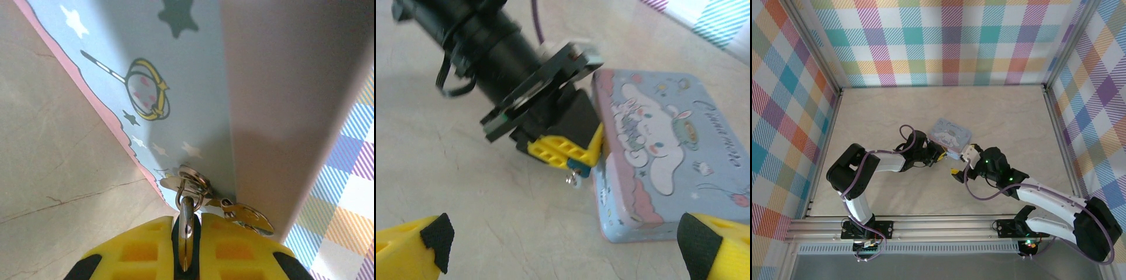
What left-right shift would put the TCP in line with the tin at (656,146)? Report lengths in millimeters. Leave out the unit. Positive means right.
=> +84
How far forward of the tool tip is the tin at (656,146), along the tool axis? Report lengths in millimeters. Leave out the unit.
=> 113
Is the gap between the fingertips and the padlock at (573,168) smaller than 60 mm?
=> no
